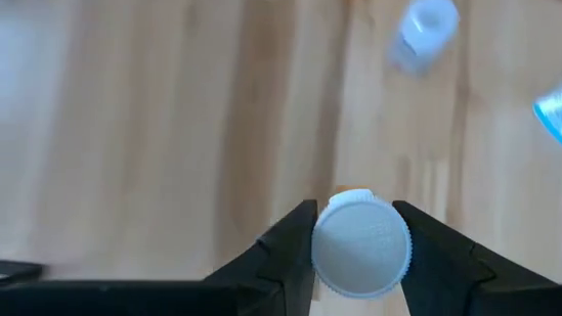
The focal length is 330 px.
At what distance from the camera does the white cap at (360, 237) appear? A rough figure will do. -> About 3 in from the camera.
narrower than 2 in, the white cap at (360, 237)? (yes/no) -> Yes.
